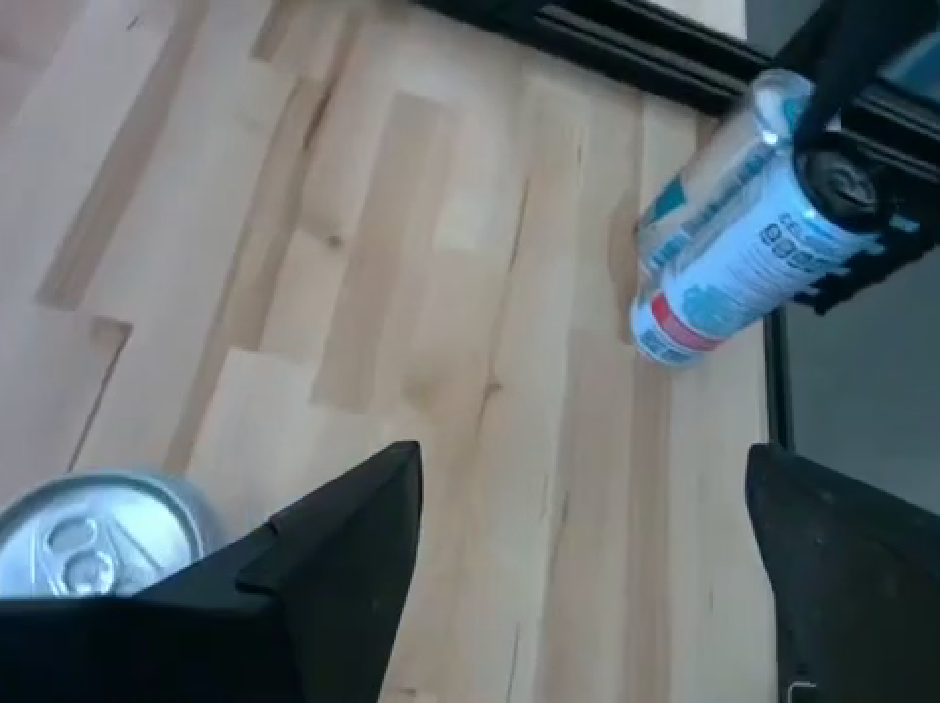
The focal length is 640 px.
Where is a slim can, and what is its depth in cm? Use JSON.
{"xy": [755, 128], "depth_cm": 31.9}
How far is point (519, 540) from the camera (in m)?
0.328
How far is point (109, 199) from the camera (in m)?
0.322
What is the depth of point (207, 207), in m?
0.338
